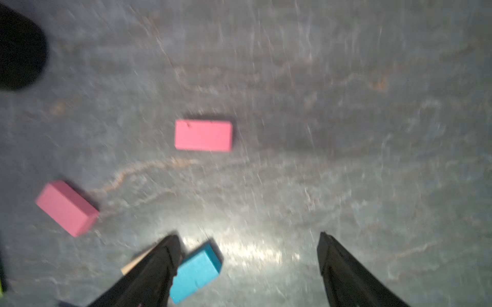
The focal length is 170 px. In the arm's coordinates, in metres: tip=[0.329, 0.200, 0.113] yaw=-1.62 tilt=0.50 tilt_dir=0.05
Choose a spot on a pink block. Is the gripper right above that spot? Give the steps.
Pink block: pixel (69, 209)
Going straight down, the gripper lands at: (252, 200)
Offset right in the picture ≈ -0.207 m
Offset up in the picture ≈ -0.009 m
Picture right, in the arm's axes = (cos(yaw), sin(yaw)) = (cos(-1.62), sin(-1.62)) = (-0.049, -0.999)
Picture up, in the arm's axes = (-sin(yaw), cos(yaw)) = (0.999, -0.049)
Move = offset right × picture right + offset up × picture up = -0.207 × (-0.049, -0.999) + (-0.009) × (0.999, -0.049) = (0.001, 0.207) m
New position = tip + move = (0.329, 0.200) + (0.001, 0.207) = (0.330, 0.407) m
Length of the move = √(0.001² + 0.207²) = 0.207 m
Lined up (within 0.02 m)? 0.207 ≥ 0.02, so no
